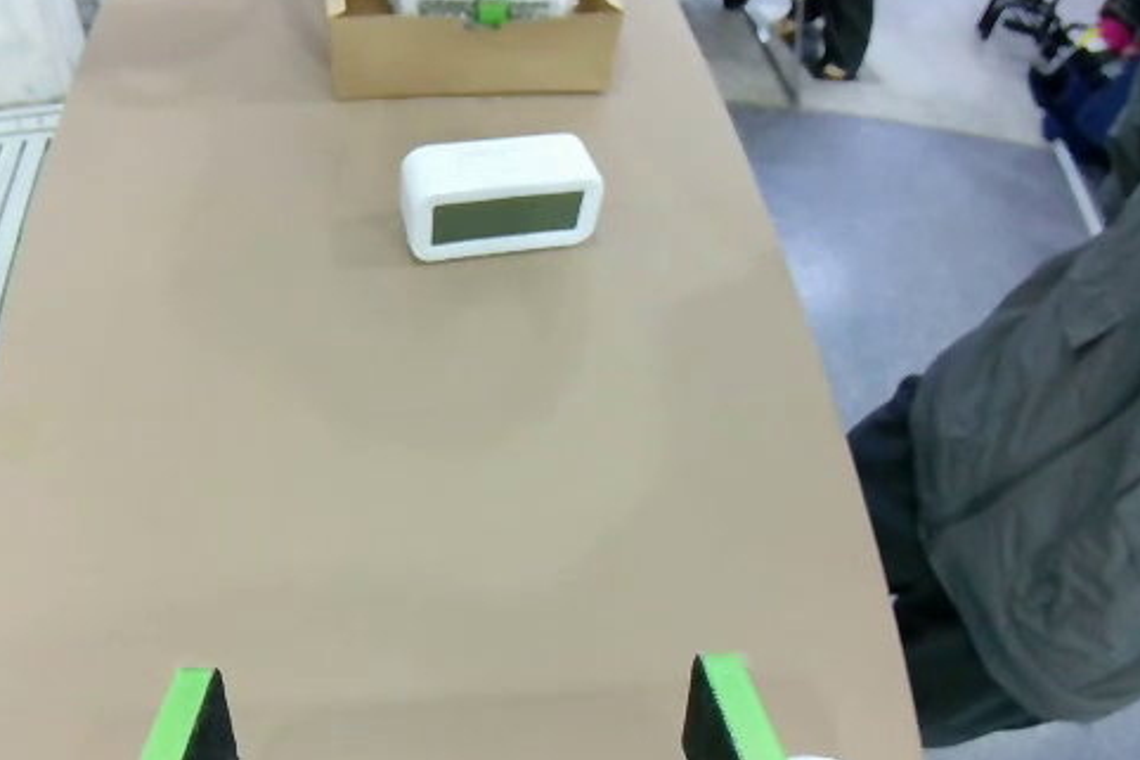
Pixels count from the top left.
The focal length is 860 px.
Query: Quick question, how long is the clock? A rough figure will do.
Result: 14cm.
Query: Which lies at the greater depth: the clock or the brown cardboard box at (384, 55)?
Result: The brown cardboard box.
